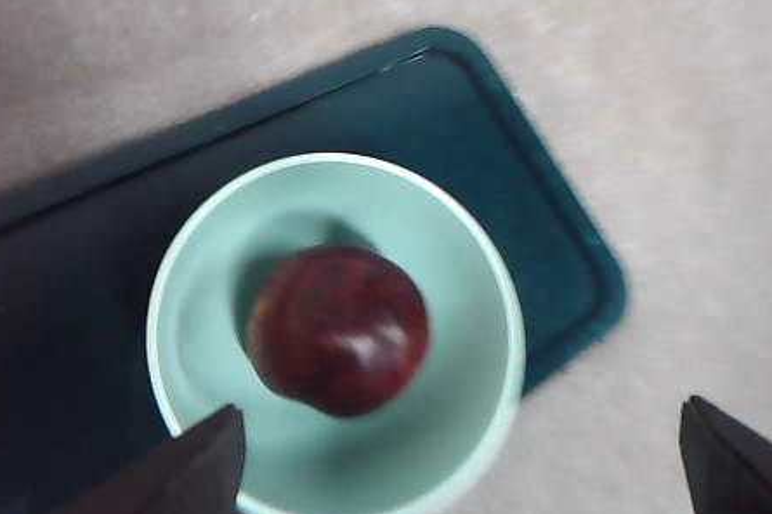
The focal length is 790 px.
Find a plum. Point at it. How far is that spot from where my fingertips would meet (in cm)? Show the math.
Where the fingertips would meet: pixel (472, 423), depth ~ 12.3 cm
Plum: pixel (340, 330), depth ~ 25.9 cm
Ahead = object depth - fingertip depth = 25.9 - 12.3 = 13.6 cm
Right of the fingertips ~ -4.2 cm
Down from the fingertips ~ 0.2 cm
Total distance = sqrt(ahead**2 + right**2 + down**2) = sqrt(13.6**2 + (-4.2)**2 + 0.2**2) = 14.2 cm
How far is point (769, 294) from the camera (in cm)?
40.5
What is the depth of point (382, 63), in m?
0.355
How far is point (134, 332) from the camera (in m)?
0.283
